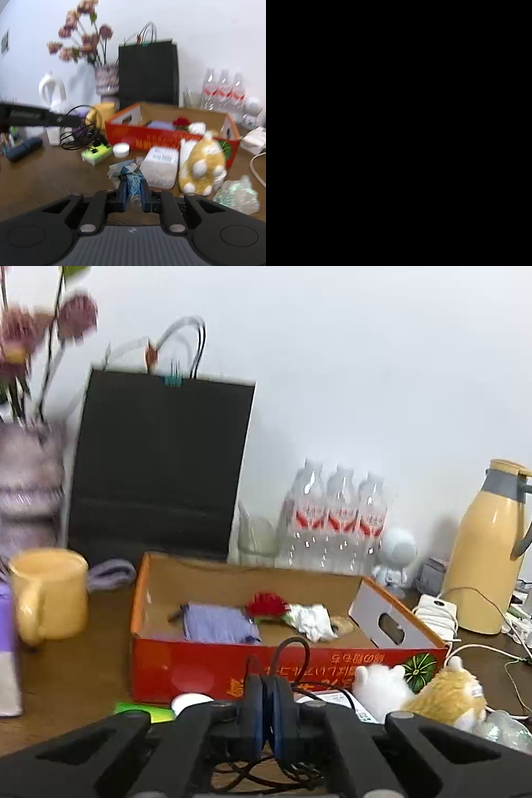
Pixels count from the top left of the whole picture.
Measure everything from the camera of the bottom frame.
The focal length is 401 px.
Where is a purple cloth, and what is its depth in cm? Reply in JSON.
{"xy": [217, 623], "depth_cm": 49.9}
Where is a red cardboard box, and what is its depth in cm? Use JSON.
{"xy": [185, 672], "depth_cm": 33.5}
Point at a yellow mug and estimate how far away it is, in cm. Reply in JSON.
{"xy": [51, 595], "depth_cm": 38.4}
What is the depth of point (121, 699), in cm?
33.9
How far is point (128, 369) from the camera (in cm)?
49.0
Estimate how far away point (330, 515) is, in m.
0.69
